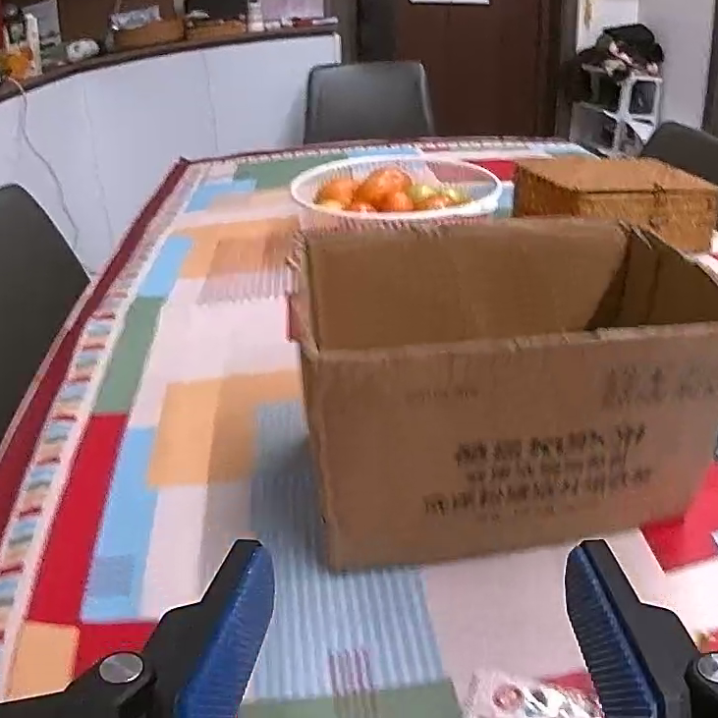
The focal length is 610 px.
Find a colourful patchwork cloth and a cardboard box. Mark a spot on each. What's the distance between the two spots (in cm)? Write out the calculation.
Colourful patchwork cloth: at (167, 445), depth ≈ 42.5 cm
Cardboard box: at (537, 379), depth ≈ 26.7 cm
Difference across the image ≈ 24.6 cm
Depth difference = 42.5 - 26.7 = 15.8 cm
Straight-line distance = sqrt(difference across the image^2 + depth difference^2) = sqrt(24.6^2 + 15.8^2) = 29.2 cm
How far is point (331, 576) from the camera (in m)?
0.336
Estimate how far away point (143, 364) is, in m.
0.508
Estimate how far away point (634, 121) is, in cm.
204.6
